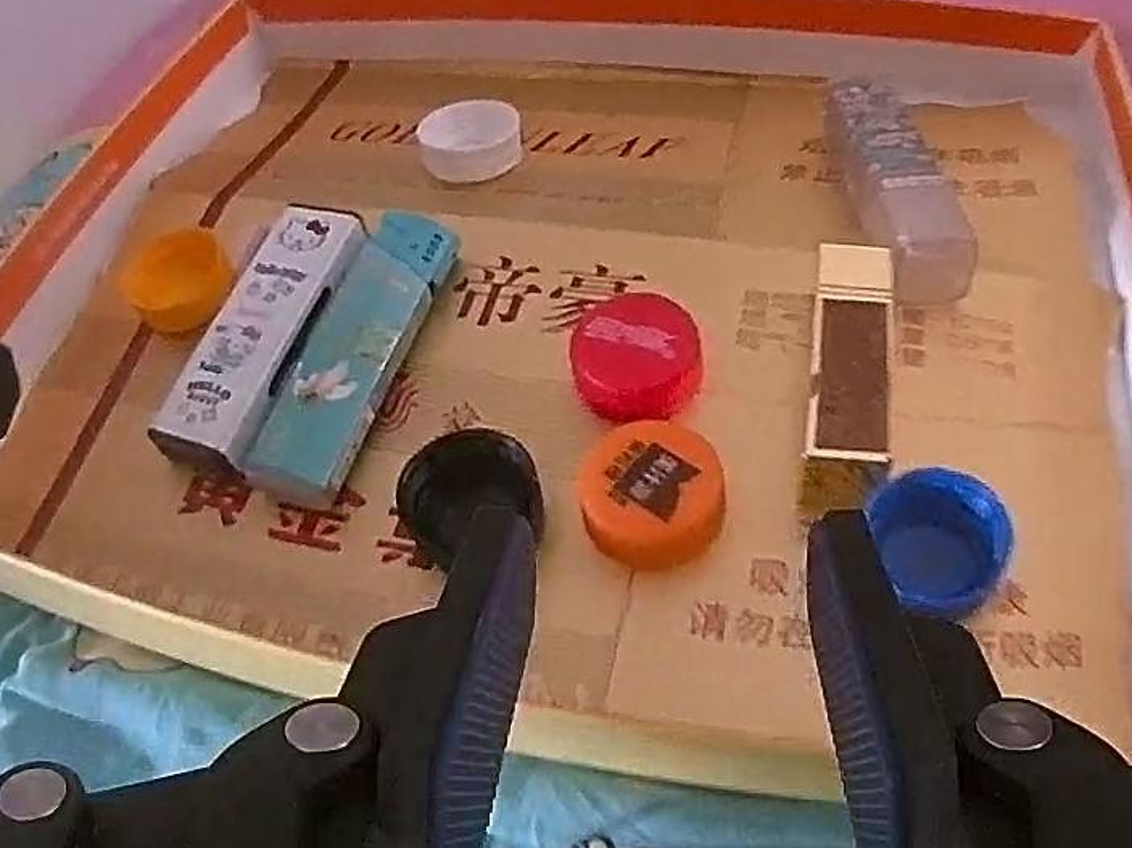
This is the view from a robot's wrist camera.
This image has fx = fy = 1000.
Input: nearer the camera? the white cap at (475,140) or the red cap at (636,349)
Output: the red cap
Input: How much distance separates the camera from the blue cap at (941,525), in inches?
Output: 7.7 inches
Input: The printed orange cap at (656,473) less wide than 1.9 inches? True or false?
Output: true
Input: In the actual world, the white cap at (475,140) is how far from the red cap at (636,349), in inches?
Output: 3.8 inches
